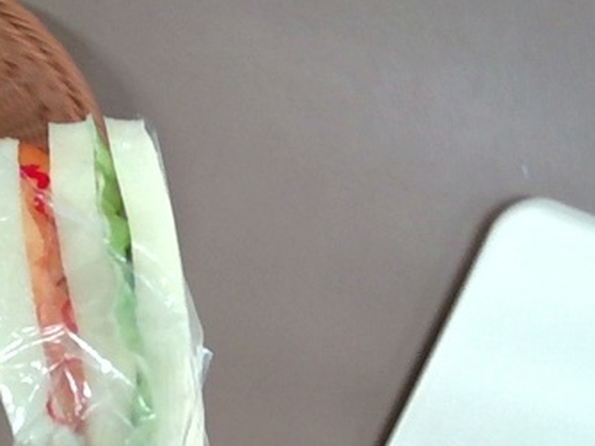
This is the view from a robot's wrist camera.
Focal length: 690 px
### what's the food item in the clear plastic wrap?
a sandwich

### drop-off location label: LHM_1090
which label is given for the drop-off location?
LHM_1090

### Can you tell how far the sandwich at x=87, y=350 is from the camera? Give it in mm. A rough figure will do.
~125 millimeters.

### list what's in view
wrapped sandwich, brown woven-looking item, white rounded-corner object, grey-brown surface

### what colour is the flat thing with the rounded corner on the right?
It's white.

